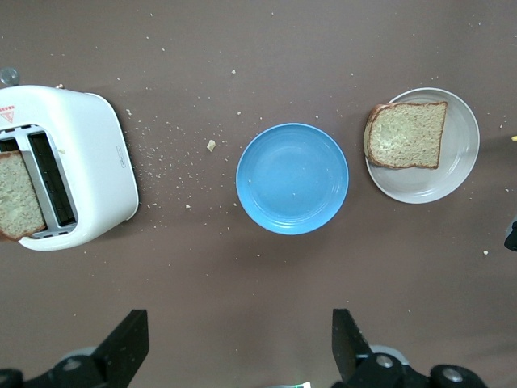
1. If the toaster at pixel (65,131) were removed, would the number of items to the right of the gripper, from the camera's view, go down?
no
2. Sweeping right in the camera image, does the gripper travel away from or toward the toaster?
away from
